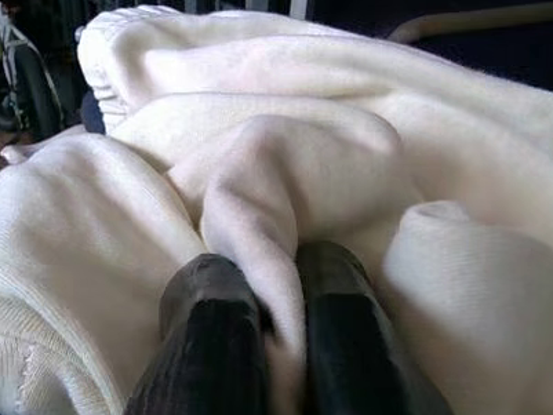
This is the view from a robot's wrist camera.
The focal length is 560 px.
how about the point at (319,352), is it farther than 3.1 cm from the camera yes
depth of the point at (243,88)
Reply in plain English. I'd say 13.2 cm.
Tell me the distance from the viewpoint to the point at (302,361). Reply in plain English. Depth: 6.7 cm.
Which would the camera see as farther away: the point at (465,368) or the point at (133,109)? Reply in plain English. The point at (133,109) is deeper.
